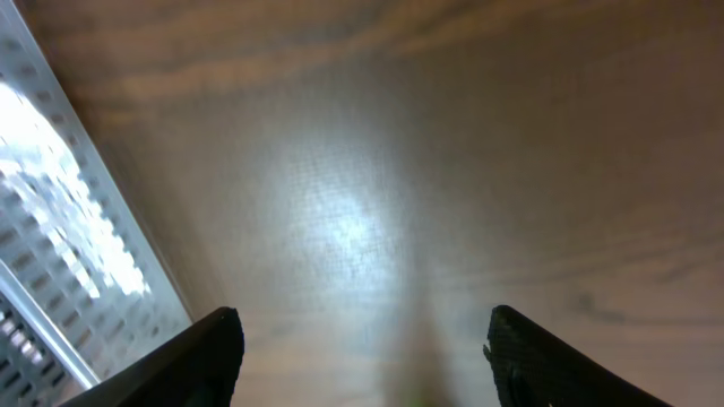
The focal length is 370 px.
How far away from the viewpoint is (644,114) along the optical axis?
0.630 feet

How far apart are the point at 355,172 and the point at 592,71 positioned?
0.445 ft

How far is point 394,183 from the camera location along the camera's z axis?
225 millimetres

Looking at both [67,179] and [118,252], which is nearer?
[67,179]

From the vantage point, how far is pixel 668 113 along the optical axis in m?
0.19

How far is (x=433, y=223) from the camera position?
0.24m

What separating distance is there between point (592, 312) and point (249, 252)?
9.73 inches

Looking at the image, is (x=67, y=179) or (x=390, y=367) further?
(x=390, y=367)

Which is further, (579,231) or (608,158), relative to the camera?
(579,231)

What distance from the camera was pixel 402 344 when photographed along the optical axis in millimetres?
291

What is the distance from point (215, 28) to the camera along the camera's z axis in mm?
192

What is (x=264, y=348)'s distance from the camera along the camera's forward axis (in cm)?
30.9

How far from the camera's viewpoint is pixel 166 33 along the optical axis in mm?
196

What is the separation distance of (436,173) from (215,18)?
14.7cm

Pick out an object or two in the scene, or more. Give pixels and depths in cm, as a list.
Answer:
- white basket [57,236]: 20.8 cm

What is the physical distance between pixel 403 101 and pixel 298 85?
0.06m

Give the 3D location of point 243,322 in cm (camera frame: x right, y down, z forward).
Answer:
(-9.3, 9.8, 29.6)

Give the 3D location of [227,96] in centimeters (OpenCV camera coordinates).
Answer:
(-7.5, -6.0, 20.9)
